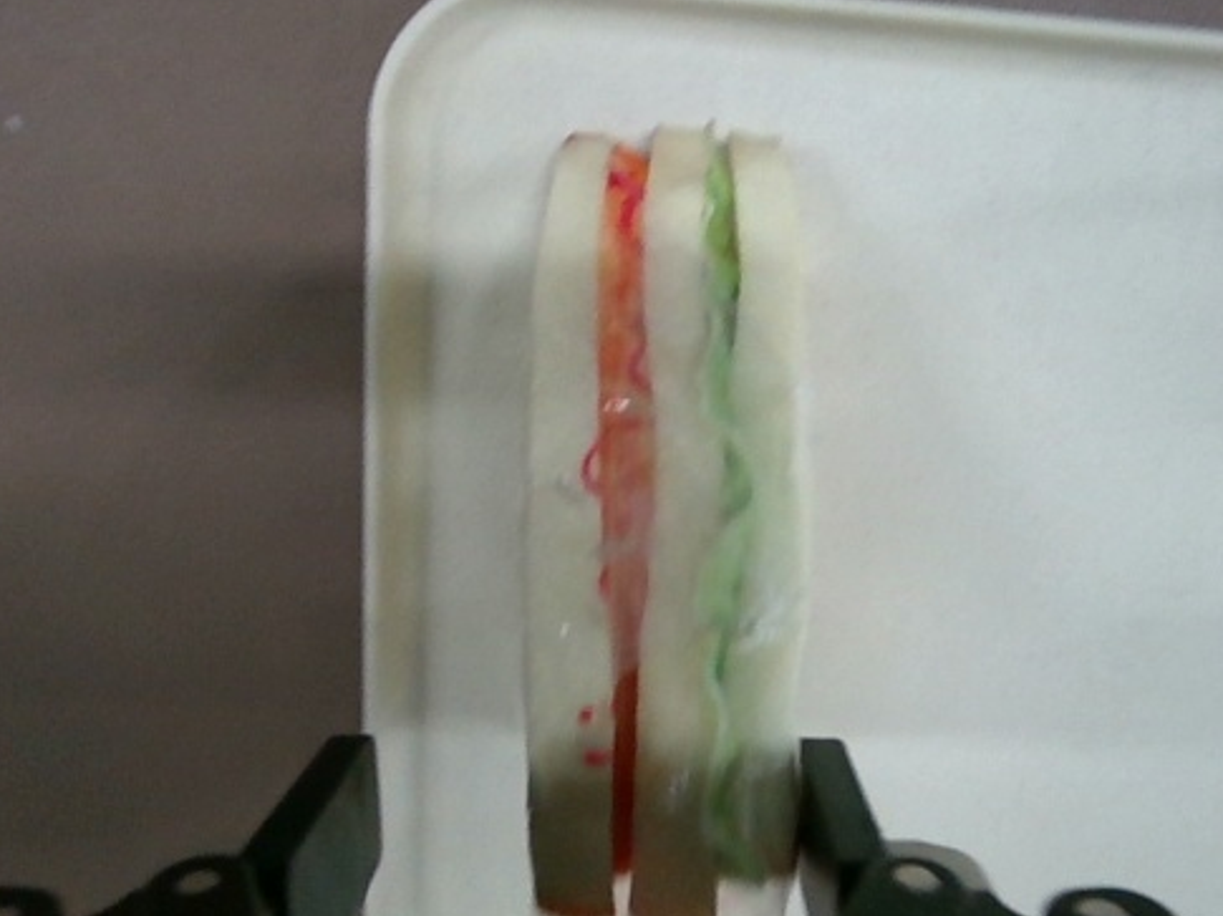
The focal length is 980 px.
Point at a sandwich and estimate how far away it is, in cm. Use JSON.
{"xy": [659, 521], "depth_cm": 13.7}
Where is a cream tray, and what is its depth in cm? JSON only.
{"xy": [1113, 470], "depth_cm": 22.9}
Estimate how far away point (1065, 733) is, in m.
0.247
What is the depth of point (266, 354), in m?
0.231
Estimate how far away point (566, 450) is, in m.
0.138
